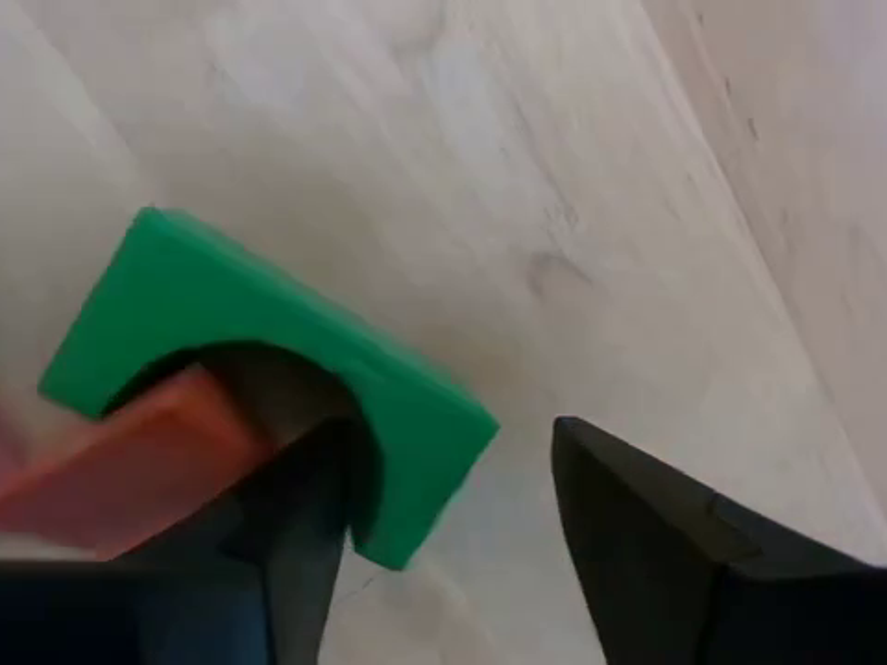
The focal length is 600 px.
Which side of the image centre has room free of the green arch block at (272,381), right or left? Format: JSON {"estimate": "right"}
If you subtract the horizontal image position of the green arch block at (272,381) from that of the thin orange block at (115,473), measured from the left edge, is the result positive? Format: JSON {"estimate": "no"}
